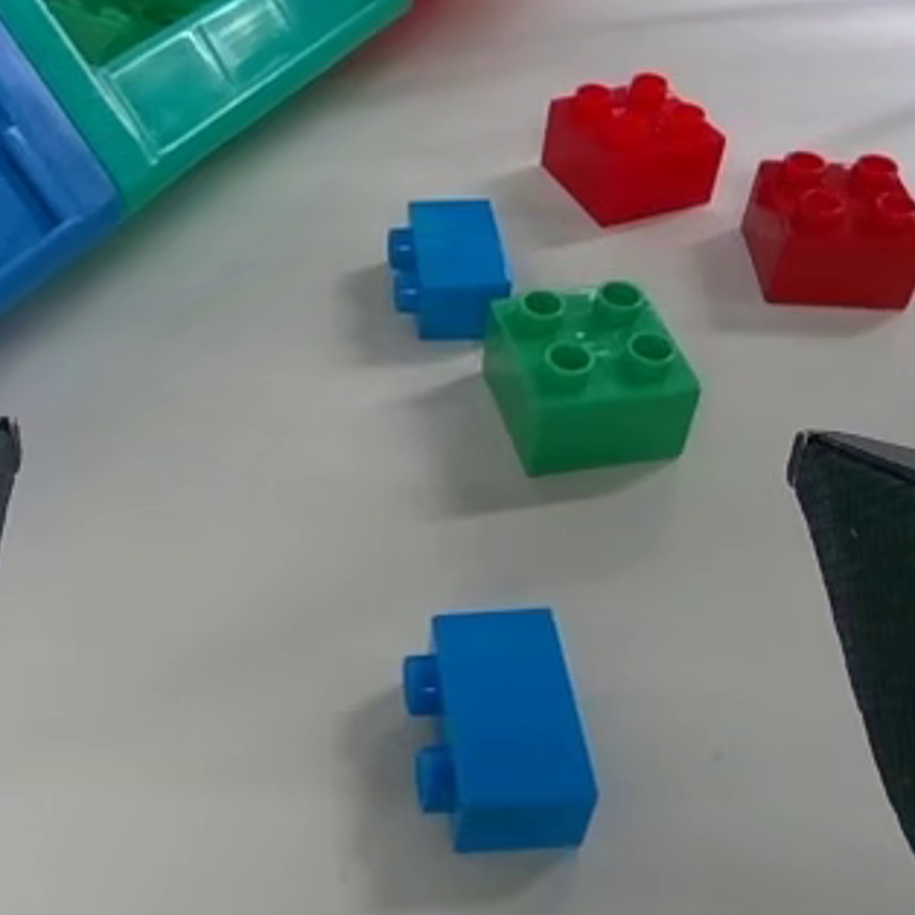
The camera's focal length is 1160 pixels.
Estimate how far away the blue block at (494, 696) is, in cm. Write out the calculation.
Actual span: about 3.5 cm
Opposite edges: (484, 613), (514, 850)
Apparent span = sqrt((514 - 484)^2 + (850 - 613)^2) = 239 px
Distance = focal length * actual span / apparent span = 1160 * 3.5 / 239 = 17.0 cm
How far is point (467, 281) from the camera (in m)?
0.25
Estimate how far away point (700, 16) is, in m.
0.37
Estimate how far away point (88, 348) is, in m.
0.26
